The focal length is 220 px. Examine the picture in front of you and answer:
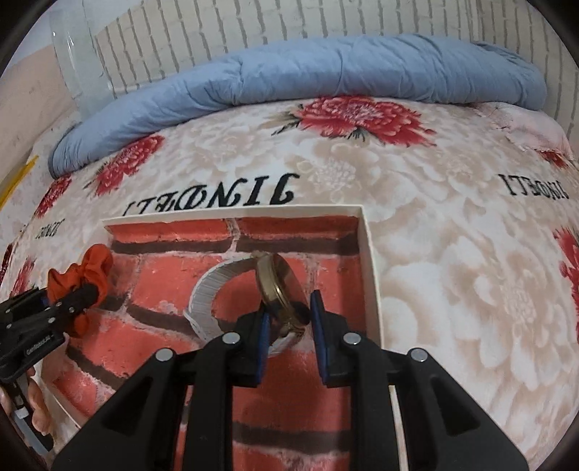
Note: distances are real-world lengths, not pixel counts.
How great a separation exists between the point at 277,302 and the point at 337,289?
0.087 metres

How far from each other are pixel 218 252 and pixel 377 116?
36.7cm

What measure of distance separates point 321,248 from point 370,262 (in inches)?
2.13

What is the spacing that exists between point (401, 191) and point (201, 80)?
537 millimetres

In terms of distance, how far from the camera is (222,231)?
0.215 meters

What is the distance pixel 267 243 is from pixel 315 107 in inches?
14.33

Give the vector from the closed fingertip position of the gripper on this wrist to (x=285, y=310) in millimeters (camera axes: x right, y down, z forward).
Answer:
(-3, -5, -35)

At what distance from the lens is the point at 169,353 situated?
0.062m

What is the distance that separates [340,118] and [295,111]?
10.9cm

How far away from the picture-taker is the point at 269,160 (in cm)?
28.9

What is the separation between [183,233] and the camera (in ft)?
0.729

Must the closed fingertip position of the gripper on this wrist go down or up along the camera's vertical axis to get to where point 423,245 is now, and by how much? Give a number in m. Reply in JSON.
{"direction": "up", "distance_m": 0.030}

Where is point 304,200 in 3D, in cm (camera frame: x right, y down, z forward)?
(1.5, -4.0, 23.6)

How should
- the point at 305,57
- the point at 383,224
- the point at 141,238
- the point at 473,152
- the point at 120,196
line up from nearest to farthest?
the point at 383,224 → the point at 141,238 → the point at 473,152 → the point at 120,196 → the point at 305,57

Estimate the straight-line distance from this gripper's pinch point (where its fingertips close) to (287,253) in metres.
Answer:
0.070

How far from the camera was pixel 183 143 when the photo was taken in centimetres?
39.7

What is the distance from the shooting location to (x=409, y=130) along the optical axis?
0.308 m

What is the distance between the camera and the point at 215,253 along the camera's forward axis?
205 millimetres

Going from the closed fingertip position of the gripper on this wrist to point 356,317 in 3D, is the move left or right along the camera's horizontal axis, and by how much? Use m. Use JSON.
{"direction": "right", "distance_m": 0.047}

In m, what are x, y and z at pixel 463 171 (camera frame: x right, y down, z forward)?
(0.240, -0.092, 0.230)

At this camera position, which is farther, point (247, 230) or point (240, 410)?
point (247, 230)

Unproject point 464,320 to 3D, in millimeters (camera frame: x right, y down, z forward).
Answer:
(134, 63, 124)

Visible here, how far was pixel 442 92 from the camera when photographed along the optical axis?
372mm

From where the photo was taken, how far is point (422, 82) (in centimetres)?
36.8

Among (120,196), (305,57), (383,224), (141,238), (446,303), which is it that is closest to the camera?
(446,303)

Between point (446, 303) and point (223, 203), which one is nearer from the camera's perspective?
point (446, 303)

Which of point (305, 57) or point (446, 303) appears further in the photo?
point (305, 57)
